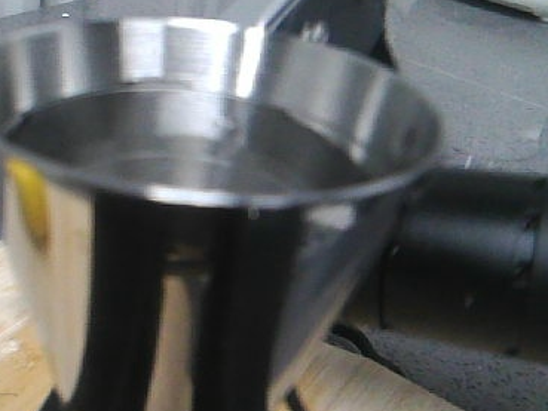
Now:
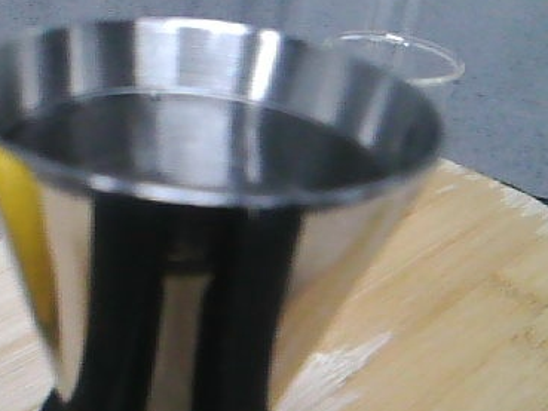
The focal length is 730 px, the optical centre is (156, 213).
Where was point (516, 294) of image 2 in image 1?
hidden
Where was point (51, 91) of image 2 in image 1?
moved
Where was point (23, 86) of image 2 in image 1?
moved
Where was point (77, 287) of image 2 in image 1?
moved
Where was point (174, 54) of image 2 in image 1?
moved
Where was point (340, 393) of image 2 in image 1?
out of view
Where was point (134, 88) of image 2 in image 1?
moved
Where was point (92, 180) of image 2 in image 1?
moved
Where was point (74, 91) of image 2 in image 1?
moved
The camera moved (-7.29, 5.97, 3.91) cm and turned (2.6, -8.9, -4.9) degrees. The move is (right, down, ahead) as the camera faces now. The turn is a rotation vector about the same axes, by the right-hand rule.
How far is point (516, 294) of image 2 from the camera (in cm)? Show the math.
Same point in image 1: hidden, so can't triangulate
Depth ≈ 25.4 cm
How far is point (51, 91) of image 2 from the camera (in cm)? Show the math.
Same point in image 1: it moved, so can't triangulate
Depth ≈ 9.7 cm
